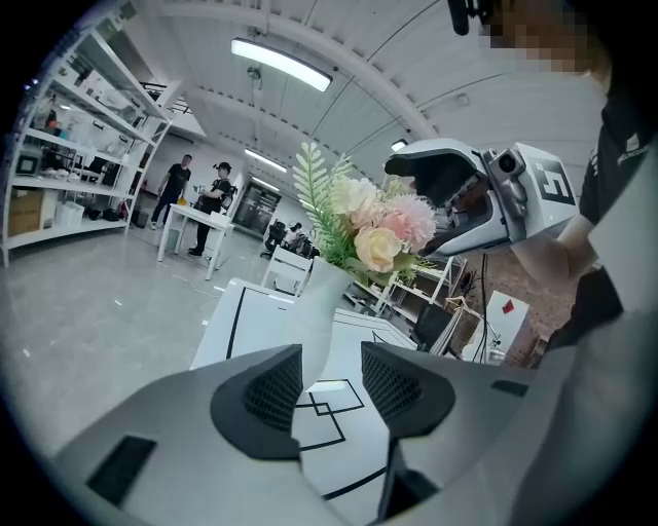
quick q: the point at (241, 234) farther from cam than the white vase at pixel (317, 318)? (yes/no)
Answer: Yes
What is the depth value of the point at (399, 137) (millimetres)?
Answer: 1720 mm
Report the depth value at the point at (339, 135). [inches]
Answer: 87.1 in
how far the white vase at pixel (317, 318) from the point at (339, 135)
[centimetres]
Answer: 309.0 cm
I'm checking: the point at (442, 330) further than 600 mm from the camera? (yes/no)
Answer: Yes
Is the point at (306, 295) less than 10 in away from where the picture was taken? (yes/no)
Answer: Yes
